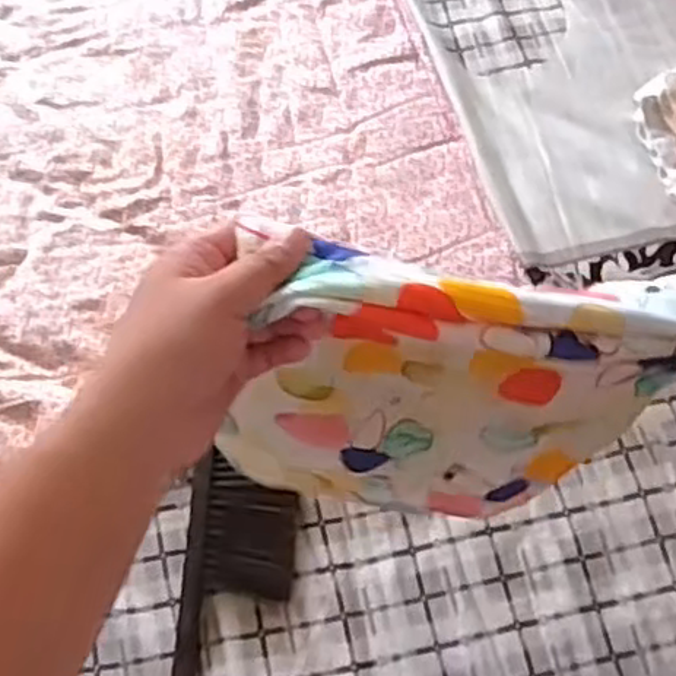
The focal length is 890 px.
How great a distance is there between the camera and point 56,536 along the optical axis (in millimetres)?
338

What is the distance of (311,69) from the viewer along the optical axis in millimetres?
1012

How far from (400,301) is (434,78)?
26.83 inches

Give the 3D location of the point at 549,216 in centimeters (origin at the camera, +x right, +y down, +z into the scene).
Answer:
(22.8, -13.3, 93.3)

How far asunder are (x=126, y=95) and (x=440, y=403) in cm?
64.1

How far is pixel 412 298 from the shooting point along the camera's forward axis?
1.272 feet

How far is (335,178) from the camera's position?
95.9 cm

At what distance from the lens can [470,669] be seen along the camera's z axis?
803 millimetres

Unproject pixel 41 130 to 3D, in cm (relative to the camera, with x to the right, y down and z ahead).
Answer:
(-33.8, -24.1, 101.2)

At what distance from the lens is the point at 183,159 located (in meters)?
0.980

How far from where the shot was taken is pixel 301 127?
98.7 cm

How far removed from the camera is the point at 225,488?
0.850 metres

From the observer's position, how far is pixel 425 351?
0.508 m

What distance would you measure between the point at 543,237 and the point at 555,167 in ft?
0.292

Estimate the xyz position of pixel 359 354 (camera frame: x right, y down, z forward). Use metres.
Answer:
(0.013, 0.006, 0.504)
